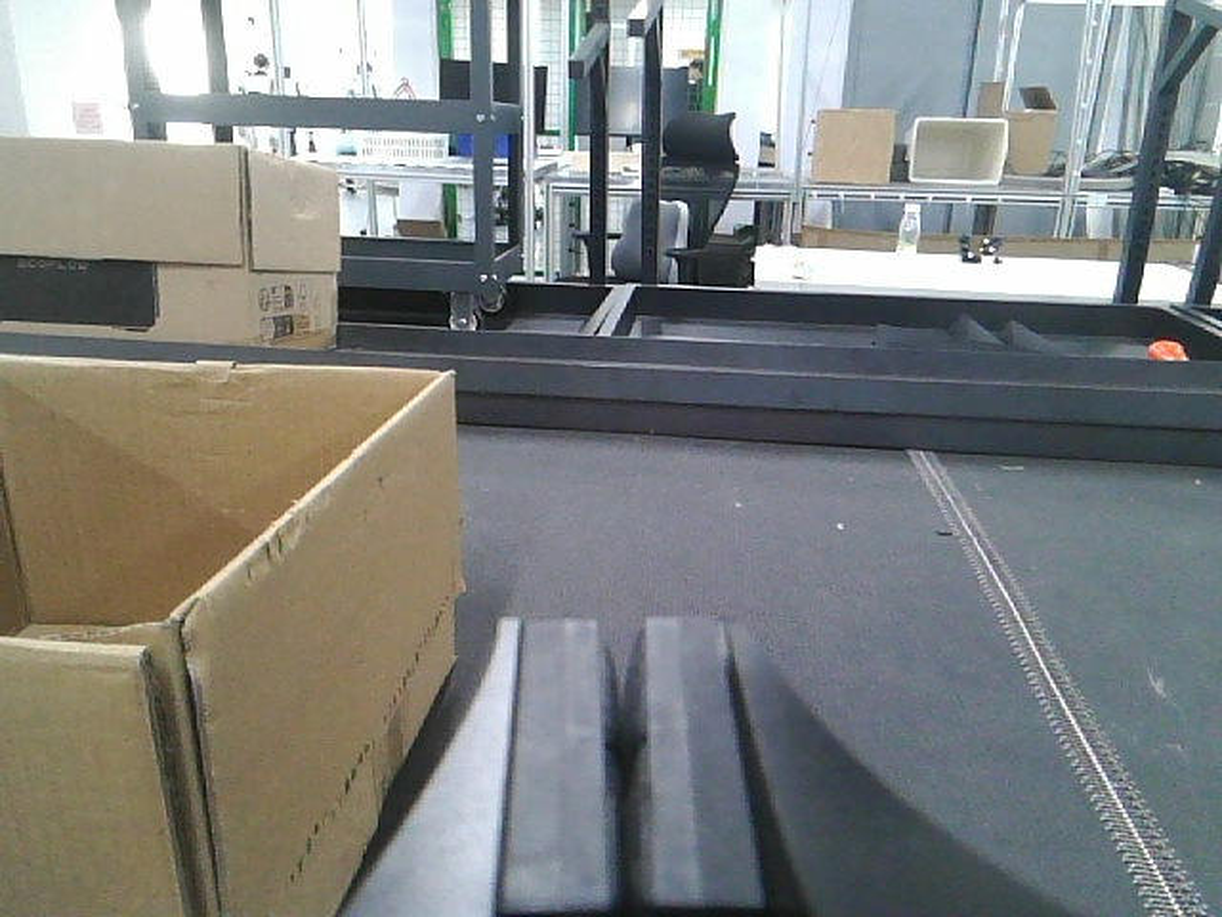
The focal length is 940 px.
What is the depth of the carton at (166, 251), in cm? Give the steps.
Actual size ≈ 22.0 cm
Edges: (163, 338), (172, 143)
Size in the image = √((172 - 163)² + (338 - 143)²) = 195 px
Distance from the camera = focal length · actual size / size in the image = 940 · 22.0 / 195 = 106.1 cm
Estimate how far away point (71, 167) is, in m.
1.04
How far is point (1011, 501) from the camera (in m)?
0.88
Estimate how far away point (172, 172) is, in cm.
102.5
